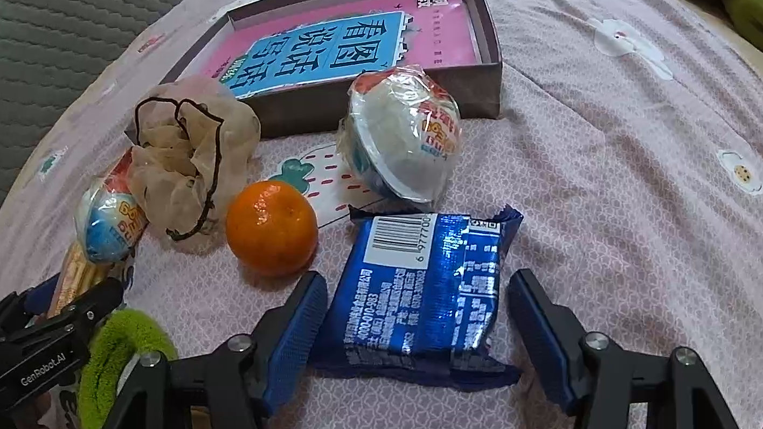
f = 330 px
Find the true width of the white barcode seen at [400, 241]. Answer in cm. 2.0
